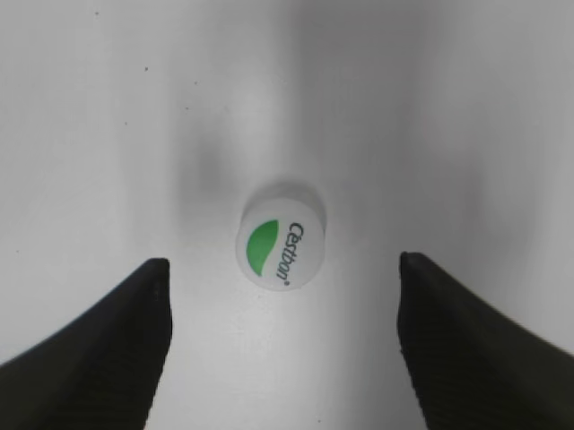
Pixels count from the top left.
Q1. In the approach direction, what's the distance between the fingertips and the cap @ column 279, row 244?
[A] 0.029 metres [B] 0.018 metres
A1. [A] 0.029 metres

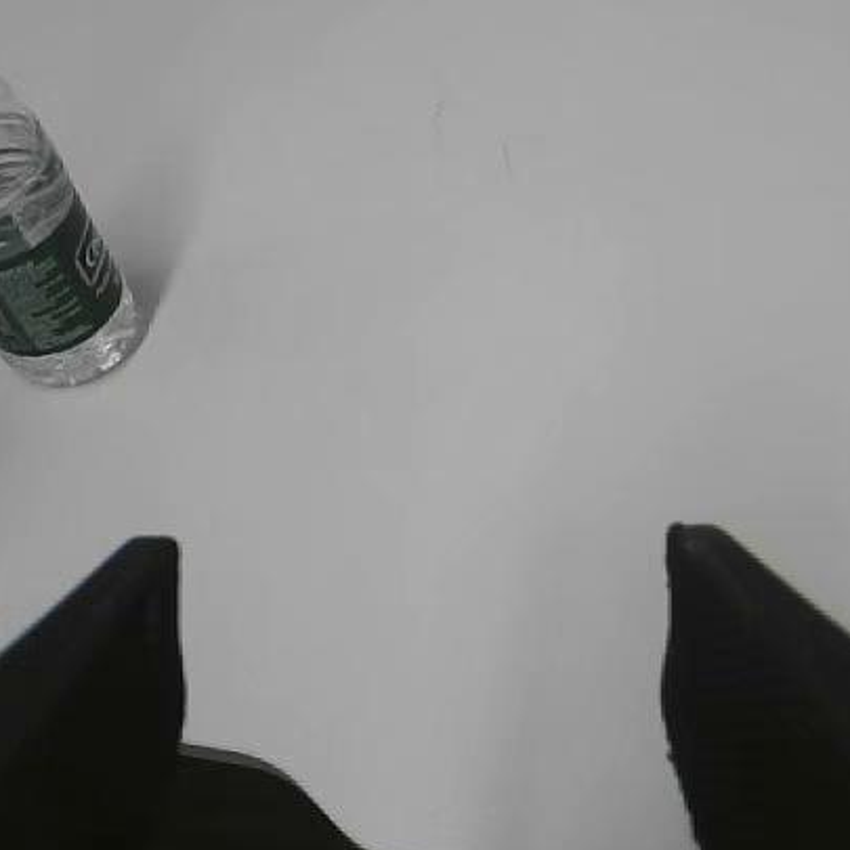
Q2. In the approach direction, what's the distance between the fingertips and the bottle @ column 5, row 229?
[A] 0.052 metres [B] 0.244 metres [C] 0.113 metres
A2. [B] 0.244 metres

